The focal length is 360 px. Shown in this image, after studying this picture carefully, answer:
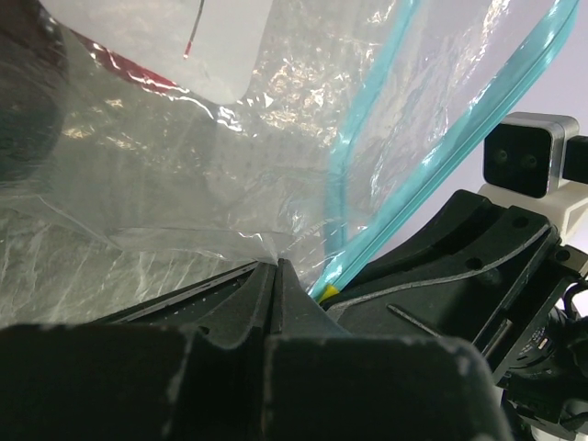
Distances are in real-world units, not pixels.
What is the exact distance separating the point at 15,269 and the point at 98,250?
0.048 meters

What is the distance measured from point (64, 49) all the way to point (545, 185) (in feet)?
0.822

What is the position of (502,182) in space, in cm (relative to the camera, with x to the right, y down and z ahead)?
(13.0, -2.5, 22.1)

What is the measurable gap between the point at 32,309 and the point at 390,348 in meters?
0.223

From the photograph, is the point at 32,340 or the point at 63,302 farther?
the point at 63,302

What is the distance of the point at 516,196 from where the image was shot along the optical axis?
0.692 feet

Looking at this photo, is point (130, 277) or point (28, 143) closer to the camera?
point (28, 143)

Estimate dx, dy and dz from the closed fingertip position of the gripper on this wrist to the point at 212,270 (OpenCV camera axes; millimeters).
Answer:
(-74, 30, 210)

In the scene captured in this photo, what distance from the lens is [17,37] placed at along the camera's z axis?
144 mm

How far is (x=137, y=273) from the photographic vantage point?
260mm

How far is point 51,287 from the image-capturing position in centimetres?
20.0

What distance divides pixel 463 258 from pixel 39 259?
217 millimetres

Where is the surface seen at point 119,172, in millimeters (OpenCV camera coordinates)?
(-100, -29, 207)

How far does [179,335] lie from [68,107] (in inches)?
7.20

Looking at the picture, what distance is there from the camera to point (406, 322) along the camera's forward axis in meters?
0.164

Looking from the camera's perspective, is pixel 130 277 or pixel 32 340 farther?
pixel 130 277

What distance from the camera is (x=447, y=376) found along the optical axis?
0.031 metres

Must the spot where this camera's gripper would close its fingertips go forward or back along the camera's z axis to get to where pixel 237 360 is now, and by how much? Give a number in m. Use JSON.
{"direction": "back", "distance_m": 0.102}

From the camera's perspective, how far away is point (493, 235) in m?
0.177

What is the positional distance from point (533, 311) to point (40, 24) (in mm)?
255

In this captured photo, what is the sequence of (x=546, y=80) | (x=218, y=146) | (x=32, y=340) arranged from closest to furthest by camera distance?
(x=32, y=340)
(x=218, y=146)
(x=546, y=80)

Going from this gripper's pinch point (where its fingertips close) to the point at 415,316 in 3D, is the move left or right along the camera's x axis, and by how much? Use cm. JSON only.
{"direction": "right", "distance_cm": 6.3}

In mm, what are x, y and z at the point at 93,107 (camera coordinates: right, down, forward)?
(-102, -59, 183)

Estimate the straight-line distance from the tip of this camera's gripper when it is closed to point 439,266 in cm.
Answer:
7.8

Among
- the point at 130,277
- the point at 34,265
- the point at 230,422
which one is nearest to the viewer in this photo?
the point at 230,422

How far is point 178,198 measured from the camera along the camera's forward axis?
0.238 metres

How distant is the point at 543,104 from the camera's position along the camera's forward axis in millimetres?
619
